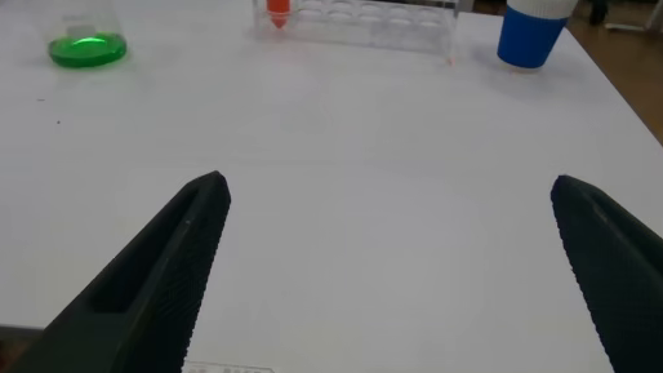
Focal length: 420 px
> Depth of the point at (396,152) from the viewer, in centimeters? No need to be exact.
It's roughly 36 centimeters from the lens.
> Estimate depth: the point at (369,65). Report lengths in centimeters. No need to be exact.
About 48 centimeters from the camera.
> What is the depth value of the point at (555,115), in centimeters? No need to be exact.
About 42 centimeters.
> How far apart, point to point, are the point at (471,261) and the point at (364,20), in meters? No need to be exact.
Approximately 0.37 meters.
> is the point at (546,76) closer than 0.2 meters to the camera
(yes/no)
No.
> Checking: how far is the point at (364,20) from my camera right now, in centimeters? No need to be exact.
The point at (364,20) sits about 54 centimeters away.
